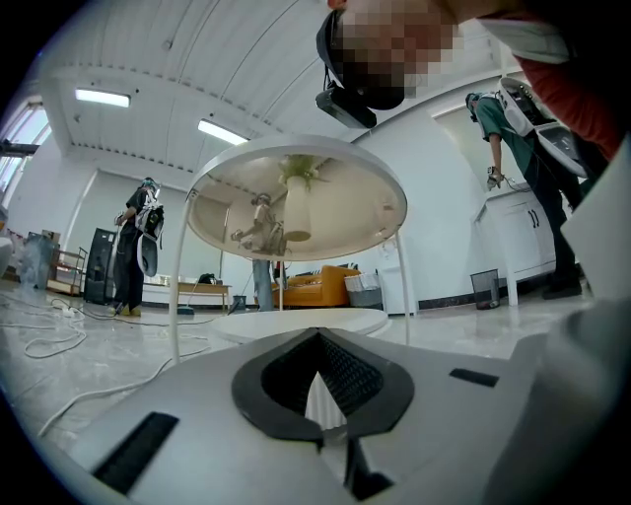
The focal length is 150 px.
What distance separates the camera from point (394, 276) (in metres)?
1.314

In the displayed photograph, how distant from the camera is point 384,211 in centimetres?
30.0

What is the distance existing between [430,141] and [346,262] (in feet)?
6.642

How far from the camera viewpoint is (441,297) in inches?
48.38

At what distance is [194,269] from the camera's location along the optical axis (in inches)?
99.50

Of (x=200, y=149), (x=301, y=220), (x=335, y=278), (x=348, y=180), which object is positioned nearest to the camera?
(x=348, y=180)

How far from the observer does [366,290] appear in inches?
49.52

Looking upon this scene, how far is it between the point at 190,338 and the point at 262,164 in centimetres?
102.6

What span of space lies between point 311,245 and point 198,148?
326.2cm

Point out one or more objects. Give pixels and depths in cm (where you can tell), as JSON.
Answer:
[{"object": "orange sofa", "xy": [314, 287], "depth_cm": 153.6}, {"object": "dark bin", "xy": [485, 289]}]

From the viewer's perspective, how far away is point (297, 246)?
553mm

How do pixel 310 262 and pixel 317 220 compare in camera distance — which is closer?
pixel 317 220

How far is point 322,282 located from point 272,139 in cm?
138.2

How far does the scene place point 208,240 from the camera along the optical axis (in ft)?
1.243

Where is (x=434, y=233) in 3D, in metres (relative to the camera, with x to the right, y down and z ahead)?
(1.246, -0.237, 1.342)

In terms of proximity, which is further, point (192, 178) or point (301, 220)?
point (192, 178)

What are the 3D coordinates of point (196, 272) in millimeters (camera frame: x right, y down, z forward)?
(-2467, 354, 2549)

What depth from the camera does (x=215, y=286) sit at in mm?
2028
